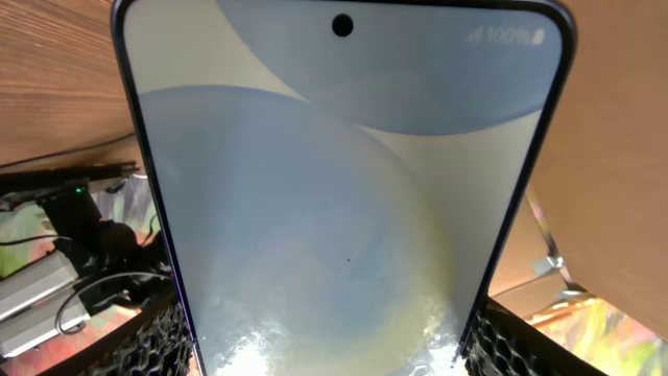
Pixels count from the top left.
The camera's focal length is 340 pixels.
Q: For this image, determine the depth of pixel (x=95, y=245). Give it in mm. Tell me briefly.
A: The range from the camera to pixel (x=95, y=245) is 491 mm.
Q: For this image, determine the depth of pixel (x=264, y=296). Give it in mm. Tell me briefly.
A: The range from the camera to pixel (x=264, y=296) is 85 mm.
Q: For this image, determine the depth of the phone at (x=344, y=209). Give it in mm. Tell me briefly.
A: The range from the camera to the phone at (x=344, y=209) is 74 mm.
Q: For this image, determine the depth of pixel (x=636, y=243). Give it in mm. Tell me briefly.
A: The range from the camera to pixel (x=636, y=243) is 569 mm.
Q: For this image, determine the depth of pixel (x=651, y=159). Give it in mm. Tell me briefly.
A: The range from the camera to pixel (x=651, y=159) is 443 mm.
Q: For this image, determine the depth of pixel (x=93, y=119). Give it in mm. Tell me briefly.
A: The range from the camera to pixel (x=93, y=119) is 402 mm.
